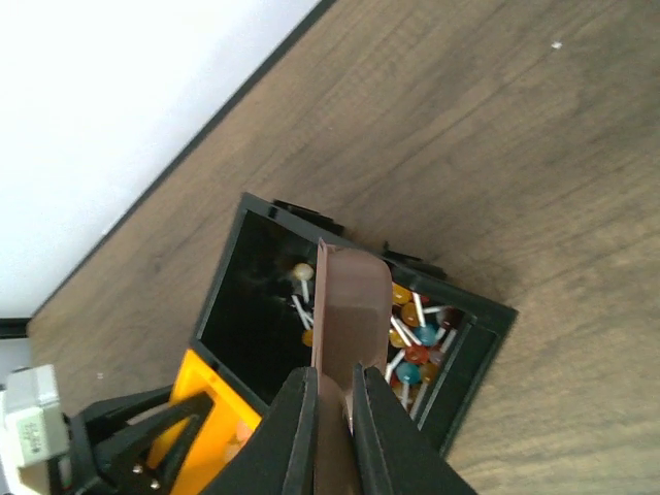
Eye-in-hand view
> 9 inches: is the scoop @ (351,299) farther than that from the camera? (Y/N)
N
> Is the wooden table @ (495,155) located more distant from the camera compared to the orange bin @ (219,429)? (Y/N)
N
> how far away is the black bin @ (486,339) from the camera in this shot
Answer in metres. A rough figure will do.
0.20
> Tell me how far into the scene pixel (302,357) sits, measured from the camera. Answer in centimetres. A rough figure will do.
30
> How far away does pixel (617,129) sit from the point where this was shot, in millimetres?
220
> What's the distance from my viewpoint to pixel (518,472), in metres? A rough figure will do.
0.23
